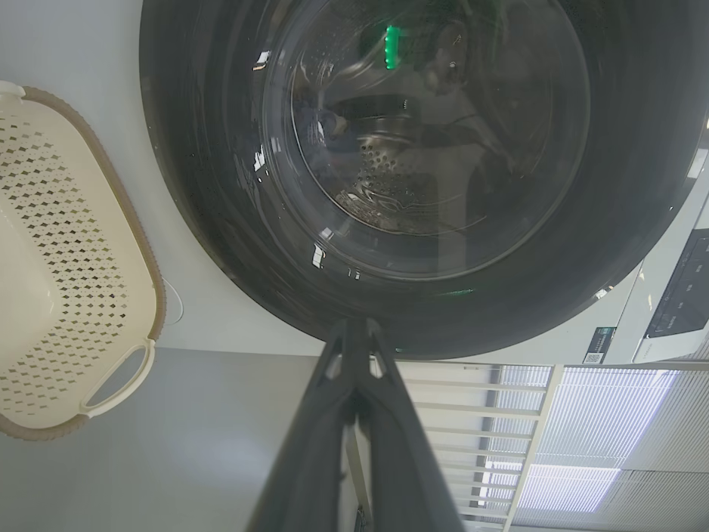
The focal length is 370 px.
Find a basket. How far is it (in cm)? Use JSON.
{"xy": [24, 292], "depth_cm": 41.9}
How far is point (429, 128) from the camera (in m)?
0.37
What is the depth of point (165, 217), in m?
0.43
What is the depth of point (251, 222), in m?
0.38
